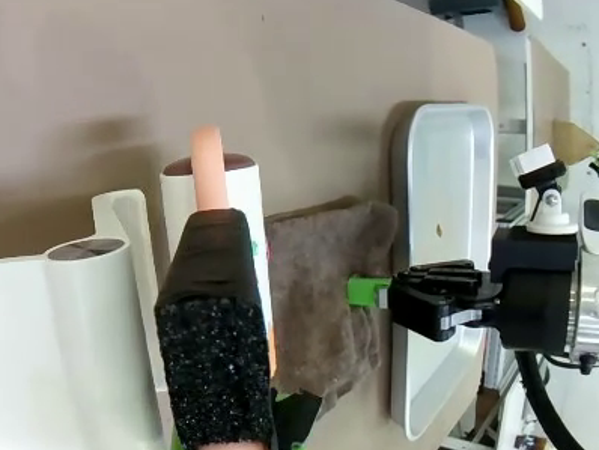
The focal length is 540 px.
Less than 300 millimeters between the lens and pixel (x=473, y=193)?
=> nope
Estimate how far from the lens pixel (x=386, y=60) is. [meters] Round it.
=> 0.48
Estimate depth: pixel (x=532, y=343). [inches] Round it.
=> 13
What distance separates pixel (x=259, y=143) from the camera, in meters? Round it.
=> 0.34
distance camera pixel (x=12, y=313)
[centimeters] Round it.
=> 15
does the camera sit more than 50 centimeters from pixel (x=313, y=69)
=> nope
